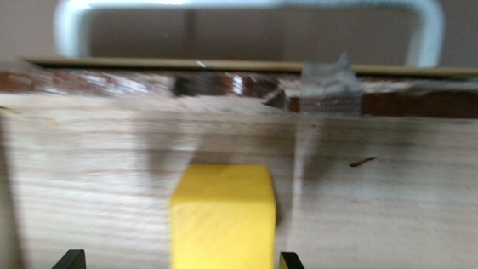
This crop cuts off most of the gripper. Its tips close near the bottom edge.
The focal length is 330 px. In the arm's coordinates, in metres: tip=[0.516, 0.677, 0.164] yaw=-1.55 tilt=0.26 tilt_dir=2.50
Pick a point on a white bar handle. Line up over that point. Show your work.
White bar handle: at (82, 2)
Going straight down, the gripper lands at: (186, 260)
Offset right in the picture ~ -0.048 m
Offset up in the picture ~ 0.121 m
Picture right, in the arm's axes = (cos(yaw), sin(yaw)) = (cos(-1.55), sin(-1.55)) = (0.021, -1.000)
Picture up, in the arm's axes = (-sin(yaw), cos(yaw)) = (1.000, 0.021)
Move = offset right * picture right + offset up * picture up = -0.048 * (0.021, -1.000) + 0.121 * (1.000, 0.021) = (0.120, 0.051) m
New position = tip + move = (0.516, 0.677) + (0.120, 0.051) = (0.636, 0.728) m
Distance to move = sqrt(0.120**2 + 0.051**2) = 0.130 m
Lined up to begin with (within 0.02 m)? 0.130 >= 0.02, so no
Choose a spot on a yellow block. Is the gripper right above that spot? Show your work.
Yellow block: at (221, 204)
Going straight down, the gripper lands at: (186, 260)
Offset right in the picture ~ 0.018 m
Offset up in the picture ~ 0.033 m
Picture right, in the arm's axes = (cos(yaw), sin(yaw)) = (cos(-1.55), sin(-1.55)) = (0.021, -1.000)
Picture up, in the arm's axes = (-sin(yaw), cos(yaw)) = (1.000, 0.021)
Move = offset right * picture right + offset up * picture up = 0.018 * (0.021, -1.000) + 0.033 * (1.000, 0.021) = (0.033, -0.017) m
New position = tip + move = (0.516, 0.677) + (0.033, -0.017) = (0.549, 0.660) m
Distance to move = sqrt(0.033**2 + (-0.017)**2) = 0.037 m
Lined up (within 0.02 m)? 0.037 >= 0.02, so no
